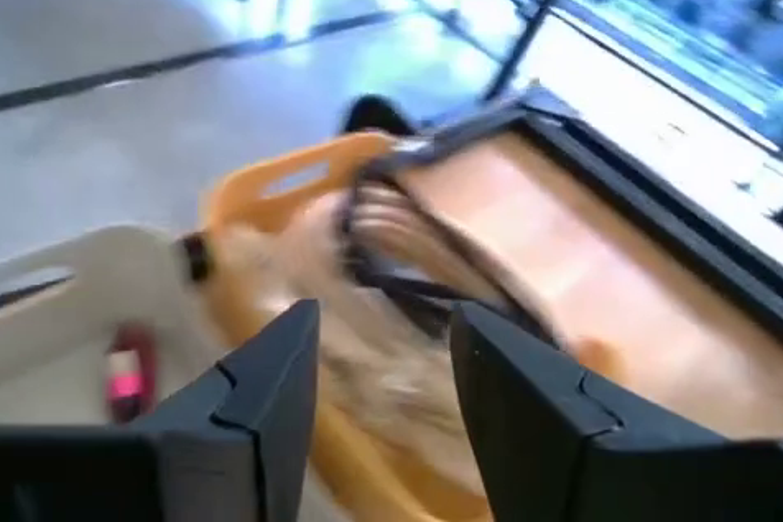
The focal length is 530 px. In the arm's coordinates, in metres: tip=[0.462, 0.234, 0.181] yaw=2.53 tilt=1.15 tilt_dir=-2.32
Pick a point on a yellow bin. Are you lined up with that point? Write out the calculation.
Yellow bin: pixel (385, 486)
Going straight down, the gripper lands: below the picture
Error right in the picture ≈ 0.042 m
Error up in the picture ≈ 0.008 m
Picture right, in the arm's axes = (cos(yaw), sin(yaw)) = (cos(2.53), sin(2.53)) = (-0.819, 0.574)
Picture up, in the arm's axes = (-sin(yaw), cos(yaw)) = (-0.574, -0.819)
Move = error right × picture right + error up × picture up = 0.042 × (-0.819, 0.574) + 0.008 × (-0.574, -0.819) = (-0.039, 0.018) m
Target = tip + move = (0.462, 0.234) + (-0.039, 0.018) = (0.423, 0.252) m
Length of the move = √((-0.039)² + 0.018²) = 0.043 m
Lined up (within 0.02 m)? 0.043 ≥ 0.02, so no
